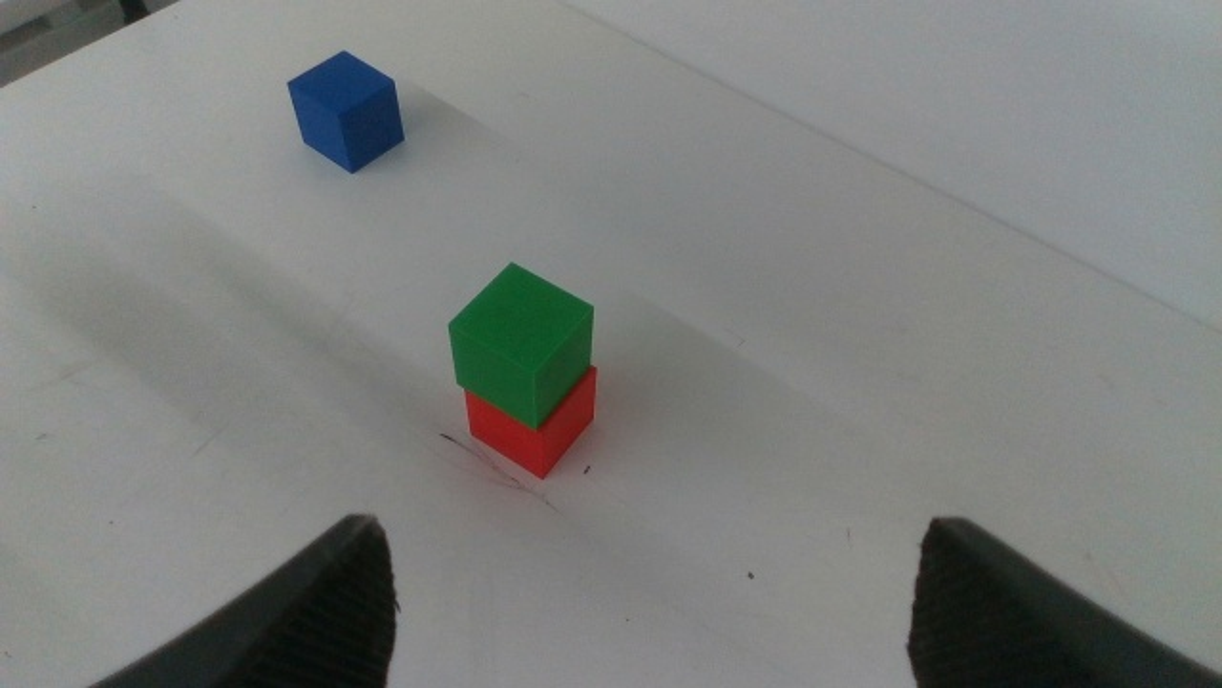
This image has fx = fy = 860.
Is a left pan the correct fix for the small matte blue cube at [346, 98] being off-centre?
(A) no (B) yes
-> (B)
Compared with panning right, does panning the camera left carry less or more chance of the small matte blue cube at [346, 98] blocking the middle of the view?
(A) more (B) less
-> (A)
